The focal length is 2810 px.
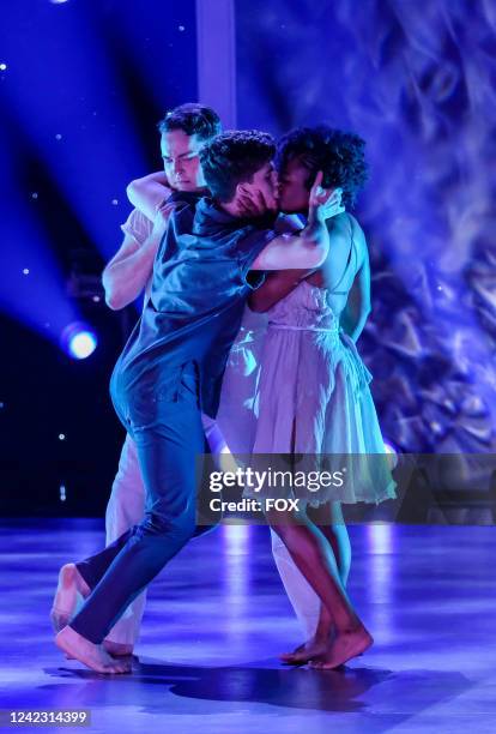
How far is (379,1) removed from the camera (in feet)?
44.0

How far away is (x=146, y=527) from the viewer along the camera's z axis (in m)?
5.89

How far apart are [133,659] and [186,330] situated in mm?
850

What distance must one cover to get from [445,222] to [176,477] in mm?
7627

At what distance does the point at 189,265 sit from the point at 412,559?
4.32 metres

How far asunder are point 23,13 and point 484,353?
272cm

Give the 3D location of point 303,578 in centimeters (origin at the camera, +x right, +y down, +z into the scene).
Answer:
(13, 48, 641)

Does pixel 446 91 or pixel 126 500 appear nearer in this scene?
pixel 126 500

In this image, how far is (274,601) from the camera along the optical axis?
8061mm

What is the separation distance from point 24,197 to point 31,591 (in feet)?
17.5

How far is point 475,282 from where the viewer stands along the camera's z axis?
13.3 m

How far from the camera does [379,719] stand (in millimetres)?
5079

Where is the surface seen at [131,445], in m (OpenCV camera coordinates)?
(-0.27, 0.18, 6.44)

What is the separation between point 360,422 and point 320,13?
24.1ft

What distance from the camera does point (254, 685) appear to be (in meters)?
5.74

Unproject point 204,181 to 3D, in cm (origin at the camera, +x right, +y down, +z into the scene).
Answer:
(-10, -42, 633)

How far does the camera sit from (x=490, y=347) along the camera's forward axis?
13.3m

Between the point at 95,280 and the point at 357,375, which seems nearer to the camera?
the point at 357,375

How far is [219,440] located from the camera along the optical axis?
13.6 meters

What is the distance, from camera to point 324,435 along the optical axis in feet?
20.5

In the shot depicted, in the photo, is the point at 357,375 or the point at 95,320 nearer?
the point at 357,375
